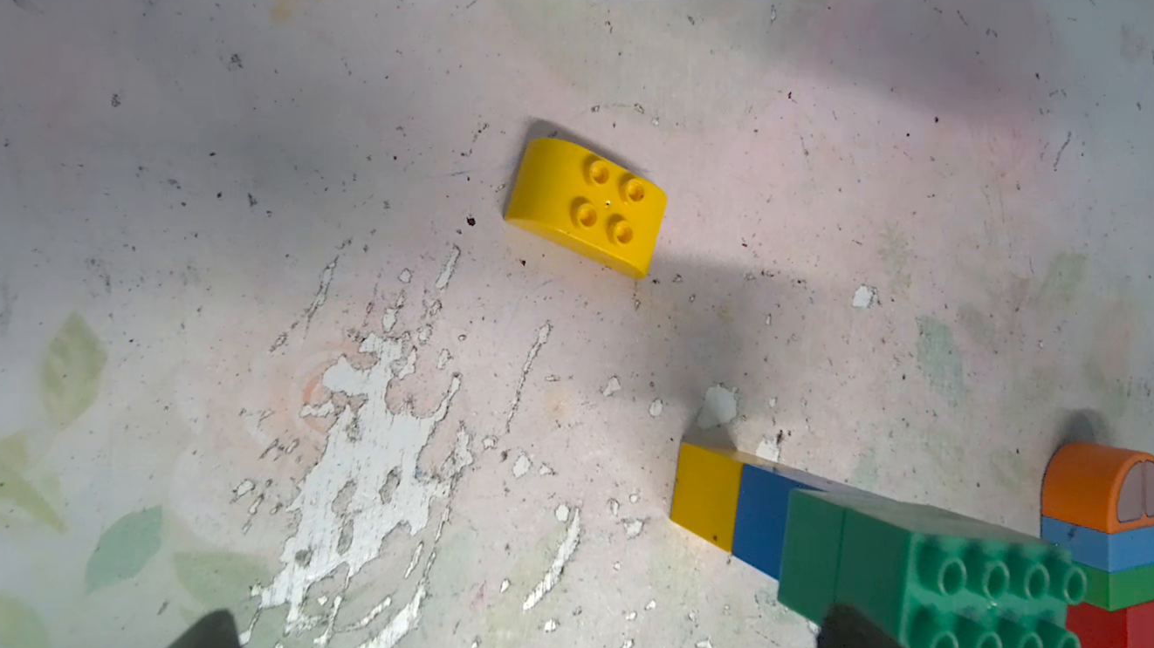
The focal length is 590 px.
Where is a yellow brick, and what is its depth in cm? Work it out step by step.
Position in the image: (585, 205)
Edge pixels: (518, 172), (658, 235)
Size in pixels = sqrt((658 - 518)^2 + (235 - 172)^2) = 154 px
True size ≈ 6.0 cm
Distance = focal length * true size / size in pixels = 590 * 6.0 / 154 = 23.0 cm
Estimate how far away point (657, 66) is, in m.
0.253
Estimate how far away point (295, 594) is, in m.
0.197
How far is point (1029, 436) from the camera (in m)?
0.338
